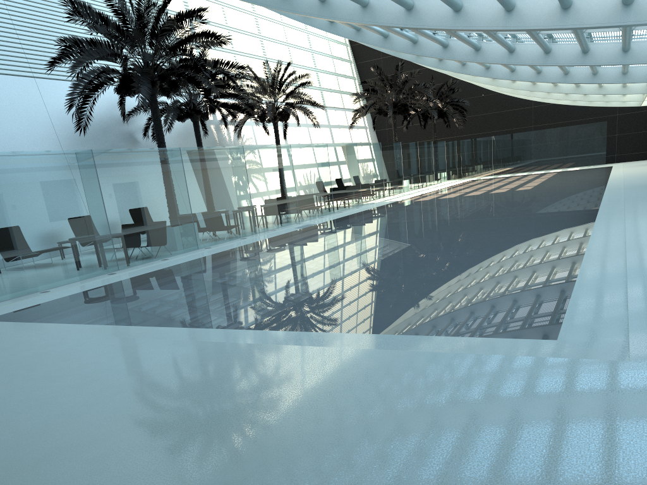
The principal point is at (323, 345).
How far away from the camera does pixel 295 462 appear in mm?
3262

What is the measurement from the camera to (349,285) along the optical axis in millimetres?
8309

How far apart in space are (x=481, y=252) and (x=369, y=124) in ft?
117

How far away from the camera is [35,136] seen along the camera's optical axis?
58.9ft

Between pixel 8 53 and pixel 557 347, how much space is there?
2000 cm

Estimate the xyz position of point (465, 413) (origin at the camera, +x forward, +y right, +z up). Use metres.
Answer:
(3.63, 0.94, -0.45)

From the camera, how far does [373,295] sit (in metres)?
7.47

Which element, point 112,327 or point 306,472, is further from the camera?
point 112,327

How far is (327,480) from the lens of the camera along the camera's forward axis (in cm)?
303

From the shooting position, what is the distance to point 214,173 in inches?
610

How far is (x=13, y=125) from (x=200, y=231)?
7.79 metres

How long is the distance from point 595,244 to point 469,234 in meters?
3.30

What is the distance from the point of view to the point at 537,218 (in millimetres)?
13479

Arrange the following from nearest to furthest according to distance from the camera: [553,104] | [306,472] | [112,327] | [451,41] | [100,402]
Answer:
[306,472]
[100,402]
[112,327]
[451,41]
[553,104]

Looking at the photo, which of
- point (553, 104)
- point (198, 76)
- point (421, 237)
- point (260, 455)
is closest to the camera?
point (260, 455)

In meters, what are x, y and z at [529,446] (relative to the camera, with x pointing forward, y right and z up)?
(3.13, 1.17, -0.58)

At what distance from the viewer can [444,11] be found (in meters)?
10.5

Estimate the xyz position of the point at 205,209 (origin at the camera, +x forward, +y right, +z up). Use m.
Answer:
(15.20, -3.27, 3.74)

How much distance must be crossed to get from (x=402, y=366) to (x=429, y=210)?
1538 cm

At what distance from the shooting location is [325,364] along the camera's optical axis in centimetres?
486

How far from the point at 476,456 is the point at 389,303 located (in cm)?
399

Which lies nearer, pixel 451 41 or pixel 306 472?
pixel 306 472
